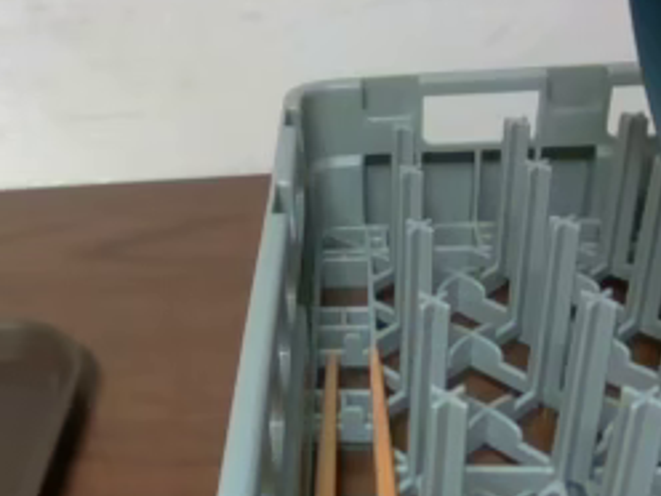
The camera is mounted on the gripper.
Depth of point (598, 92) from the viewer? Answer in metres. 0.454 m
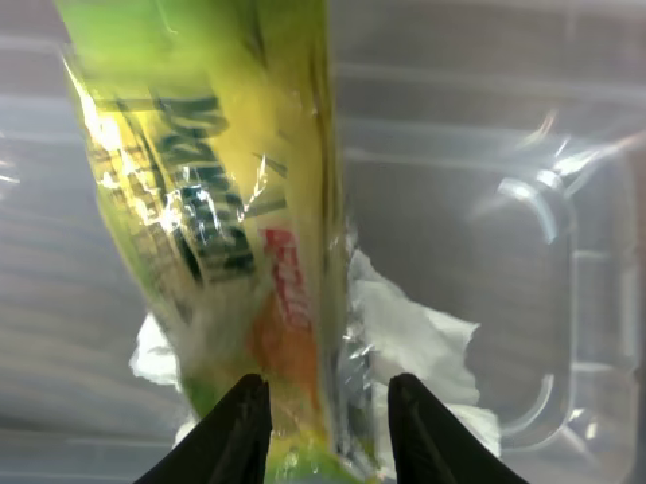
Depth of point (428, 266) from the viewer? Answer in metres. 0.178 m
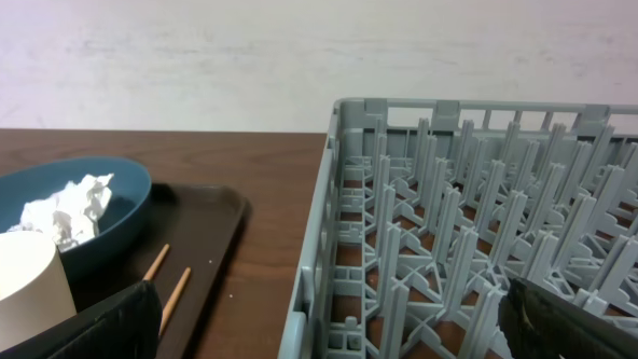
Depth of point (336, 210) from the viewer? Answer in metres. 0.357 m
